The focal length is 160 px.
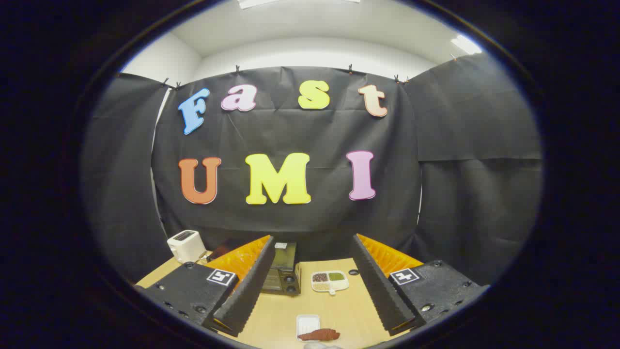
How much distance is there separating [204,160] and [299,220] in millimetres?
689

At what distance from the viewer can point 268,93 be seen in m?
0.81

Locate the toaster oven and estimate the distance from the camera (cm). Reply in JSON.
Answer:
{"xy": [282, 274], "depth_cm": 40.2}

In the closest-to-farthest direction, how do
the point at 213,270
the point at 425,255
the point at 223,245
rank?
the point at 213,270
the point at 223,245
the point at 425,255

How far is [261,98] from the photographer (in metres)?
0.81

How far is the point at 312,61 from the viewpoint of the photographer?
821mm

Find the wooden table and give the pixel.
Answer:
(359, 310)

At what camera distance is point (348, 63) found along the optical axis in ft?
2.72

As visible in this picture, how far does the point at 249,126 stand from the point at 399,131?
894mm

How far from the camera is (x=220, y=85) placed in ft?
2.50

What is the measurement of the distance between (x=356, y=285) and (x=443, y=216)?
0.59m

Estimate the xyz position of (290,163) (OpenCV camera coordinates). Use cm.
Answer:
(-12.9, -8.4, 82.7)

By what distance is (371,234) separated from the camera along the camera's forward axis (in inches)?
32.51

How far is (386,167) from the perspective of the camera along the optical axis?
0.84 metres

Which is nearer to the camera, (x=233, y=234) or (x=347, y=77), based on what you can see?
(x=233, y=234)

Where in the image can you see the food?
(319, 334)

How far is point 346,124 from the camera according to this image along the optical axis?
2.760 ft

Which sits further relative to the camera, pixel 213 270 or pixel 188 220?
pixel 188 220

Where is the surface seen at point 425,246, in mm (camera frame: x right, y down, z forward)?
(656, 474, 654)

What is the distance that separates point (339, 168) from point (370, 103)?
1.713ft
